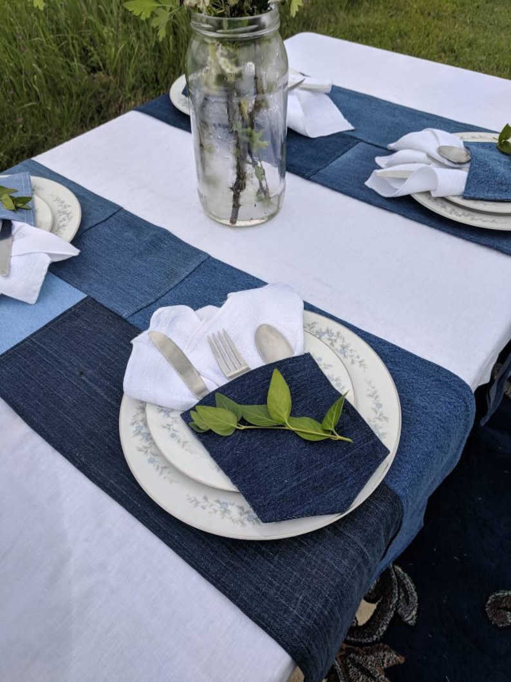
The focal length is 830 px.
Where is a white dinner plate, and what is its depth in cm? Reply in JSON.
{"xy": [233, 504], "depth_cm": 75.1}
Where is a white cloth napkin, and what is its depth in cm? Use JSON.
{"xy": [196, 346], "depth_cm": 85.9}
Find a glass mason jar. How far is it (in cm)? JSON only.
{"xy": [239, 116], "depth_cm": 95.5}
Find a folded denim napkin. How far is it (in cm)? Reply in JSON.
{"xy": [292, 458], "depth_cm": 75.9}
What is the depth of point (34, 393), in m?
0.88
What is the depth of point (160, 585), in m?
0.73
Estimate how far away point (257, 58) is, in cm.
91.9
